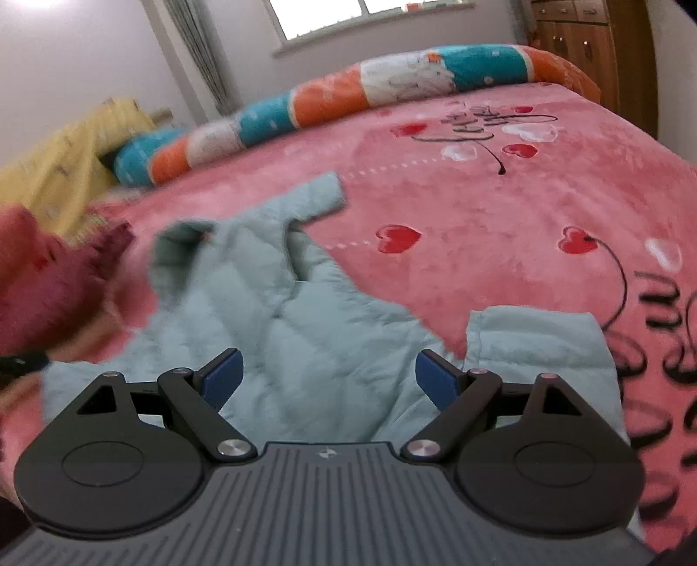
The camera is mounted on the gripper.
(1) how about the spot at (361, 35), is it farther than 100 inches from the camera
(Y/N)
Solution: N
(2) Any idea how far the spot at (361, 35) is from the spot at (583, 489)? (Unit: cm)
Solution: About 247.9 centimeters.
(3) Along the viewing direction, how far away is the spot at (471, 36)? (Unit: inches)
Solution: Roughly 58.2 inches from the viewpoint.
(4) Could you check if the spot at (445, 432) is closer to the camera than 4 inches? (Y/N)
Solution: Y
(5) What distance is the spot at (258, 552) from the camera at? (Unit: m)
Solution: It's about 0.033 meters away.
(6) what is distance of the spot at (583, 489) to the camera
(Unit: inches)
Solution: Its depth is about 1.4 inches.
